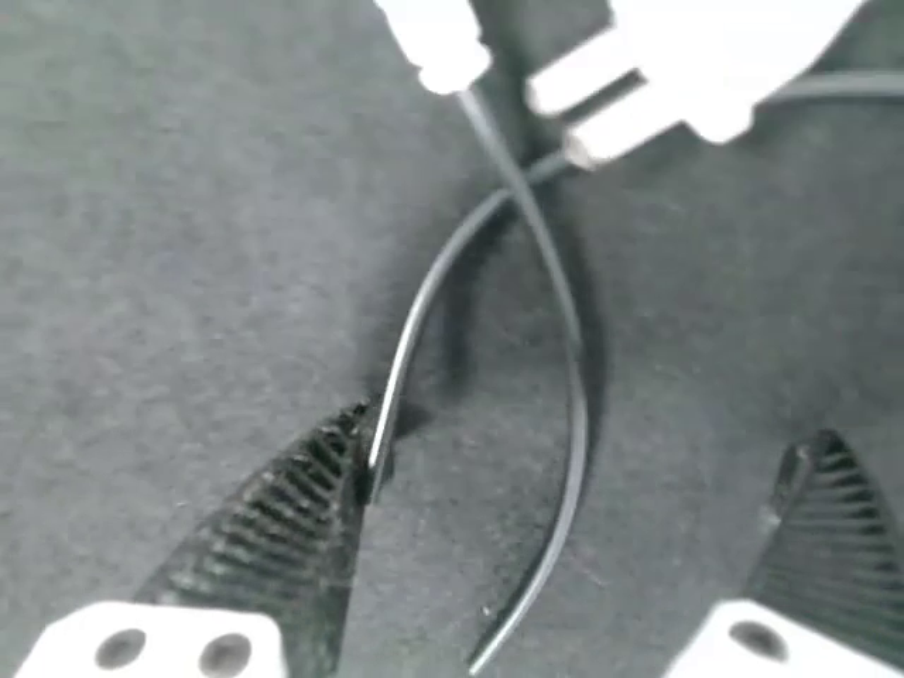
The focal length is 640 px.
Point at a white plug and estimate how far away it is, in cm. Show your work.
Position in the image: (711, 57)
Endpoints: (527, 97), (831, 41)
Apparent size = sqrt((831 - 527)^2 + (97 - 41)^2) = 309 px
True size: about 4.2 cm
Depth = focal length * true size / apparent size = 640 * 4.2 / 309 = 8.7 cm
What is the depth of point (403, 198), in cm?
10.1
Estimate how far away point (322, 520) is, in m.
0.094
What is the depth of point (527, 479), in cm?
12.3
